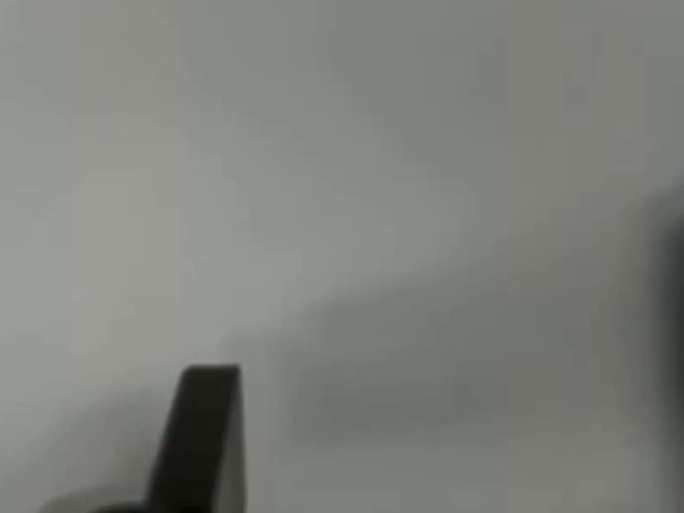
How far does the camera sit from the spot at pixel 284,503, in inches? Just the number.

7.0

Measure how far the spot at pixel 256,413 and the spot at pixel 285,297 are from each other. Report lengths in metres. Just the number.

0.017

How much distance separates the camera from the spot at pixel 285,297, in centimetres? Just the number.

16.9

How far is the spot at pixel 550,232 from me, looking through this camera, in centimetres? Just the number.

16.7

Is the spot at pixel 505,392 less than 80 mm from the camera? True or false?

False

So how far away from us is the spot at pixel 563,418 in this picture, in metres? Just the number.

0.175

